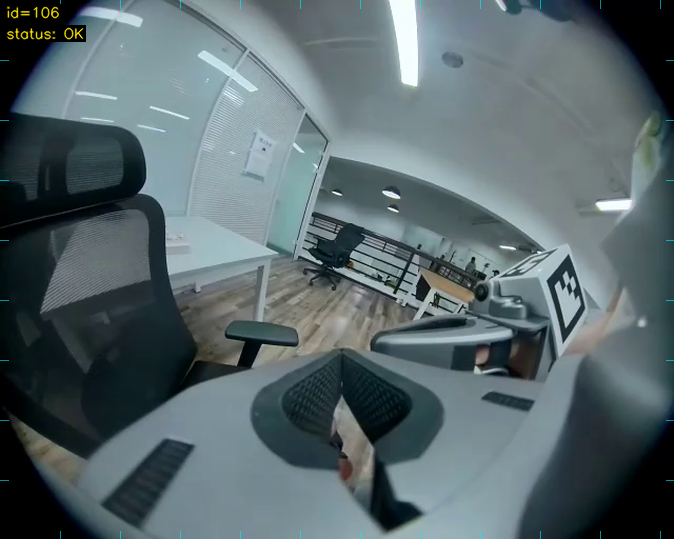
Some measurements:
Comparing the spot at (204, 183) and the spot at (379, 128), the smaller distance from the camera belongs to the spot at (204, 183).
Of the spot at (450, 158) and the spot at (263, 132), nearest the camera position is the spot at (263, 132).
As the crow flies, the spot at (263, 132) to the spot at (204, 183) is 0.85 metres.
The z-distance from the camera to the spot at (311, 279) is 2.31 metres.
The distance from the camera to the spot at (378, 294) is 2.75 metres.
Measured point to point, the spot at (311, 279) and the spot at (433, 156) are 2.85 metres apart.
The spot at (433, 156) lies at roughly 2.06 metres from the camera.
